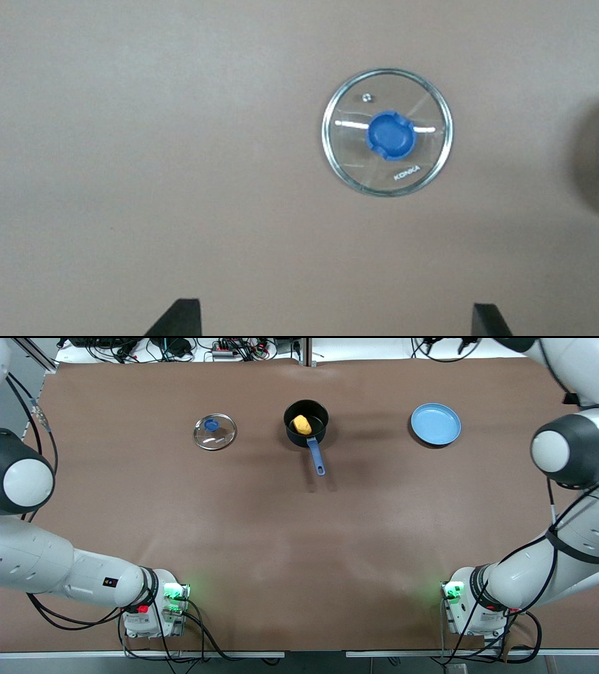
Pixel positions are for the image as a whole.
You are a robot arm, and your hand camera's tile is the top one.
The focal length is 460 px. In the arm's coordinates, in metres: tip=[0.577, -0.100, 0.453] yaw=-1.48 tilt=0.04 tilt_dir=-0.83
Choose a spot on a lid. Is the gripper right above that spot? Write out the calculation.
Lid: pixel (387, 130)
Spot straight below the gripper: (348, 182)
Gap right in the image ≈ 0.049 m
Gap up in the image ≈ 0.068 m
Image right, in the arm's axes = (cos(yaw), sin(yaw)) = (cos(-1.48), sin(-1.48)) = (0.091, -0.996)
Image up, in the arm's axes = (-sin(yaw), cos(yaw)) = (0.996, 0.091)
Move = gap right × image right + gap up × image up = 0.049 × (0.091, -0.996) + 0.068 × (0.996, 0.091) = (0.072, -0.043) m
Target = tip + move = (0.577, -0.100) + (0.072, -0.043) = (0.649, -0.143) m
Length of the move = √(0.072² + (-0.043)²) = 0.084 m
Lined up (within 0.02 m)? 0.084 ≥ 0.02, so no
